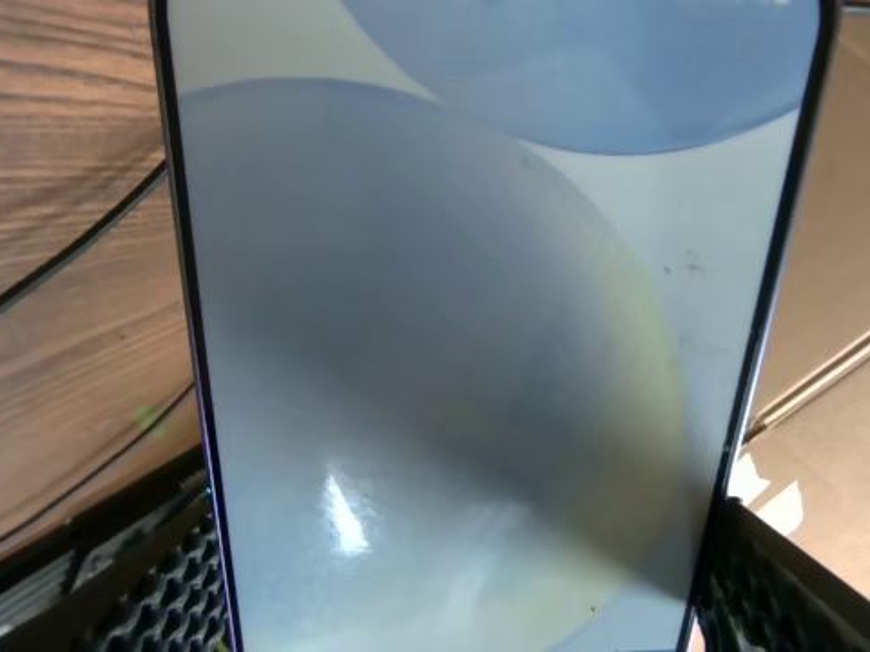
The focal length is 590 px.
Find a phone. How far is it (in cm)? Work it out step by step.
Pixel: (488, 174)
Opposite edges: (191, 326), (765, 326)
Size in the image = 765 − 191 = 574 px
True size ≈ 7.3 cm
Depth = focal length × true size ÷ size in the image = 590 × 7.3 ÷ 574 = 7.5 cm
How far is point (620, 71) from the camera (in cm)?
6.3
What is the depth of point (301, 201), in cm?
7.0
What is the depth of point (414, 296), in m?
0.074
